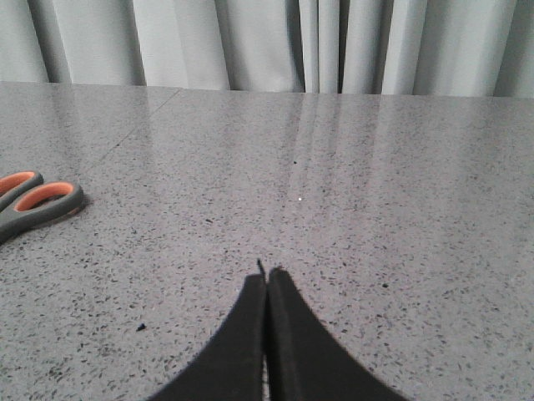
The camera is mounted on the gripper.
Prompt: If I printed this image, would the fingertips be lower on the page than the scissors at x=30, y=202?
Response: yes

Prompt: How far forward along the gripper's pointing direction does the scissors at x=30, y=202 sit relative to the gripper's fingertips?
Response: 17.9 centimeters

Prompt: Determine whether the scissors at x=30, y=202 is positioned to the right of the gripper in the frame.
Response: no

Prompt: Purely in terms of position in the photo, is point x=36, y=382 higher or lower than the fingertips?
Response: lower

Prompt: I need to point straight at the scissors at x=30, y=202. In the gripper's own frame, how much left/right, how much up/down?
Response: left 17.1 centimeters; down 4.1 centimeters

